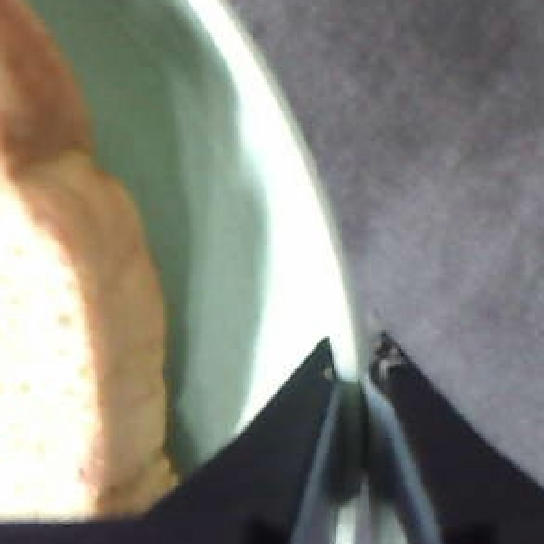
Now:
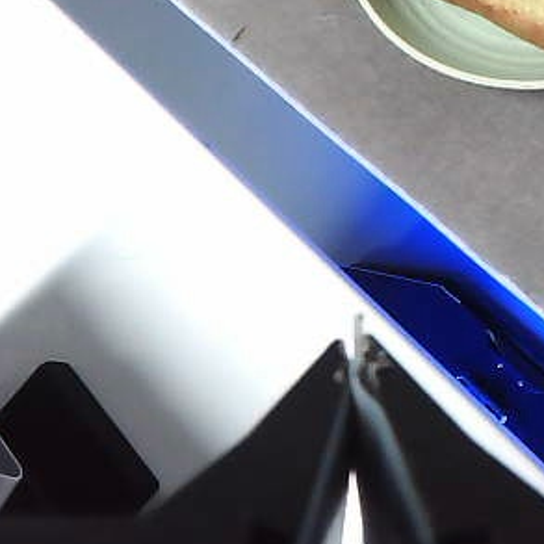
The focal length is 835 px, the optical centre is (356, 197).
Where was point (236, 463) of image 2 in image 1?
on the gripper
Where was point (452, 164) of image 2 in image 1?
out of view
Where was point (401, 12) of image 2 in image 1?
hidden
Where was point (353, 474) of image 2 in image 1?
on the gripper
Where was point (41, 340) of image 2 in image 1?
out of view
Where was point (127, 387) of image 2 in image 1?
out of view
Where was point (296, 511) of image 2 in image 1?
on the gripper
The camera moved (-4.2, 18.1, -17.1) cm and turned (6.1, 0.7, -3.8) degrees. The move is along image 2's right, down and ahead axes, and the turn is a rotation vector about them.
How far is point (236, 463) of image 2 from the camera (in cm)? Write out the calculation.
Match in image 1: it moves with the camera, so can't triangulate
Estimated depth ≈ 9.0 cm
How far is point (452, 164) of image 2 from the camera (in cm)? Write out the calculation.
Match in image 1: out of view, so can't triangulate
Estimated depth ≈ 37.4 cm
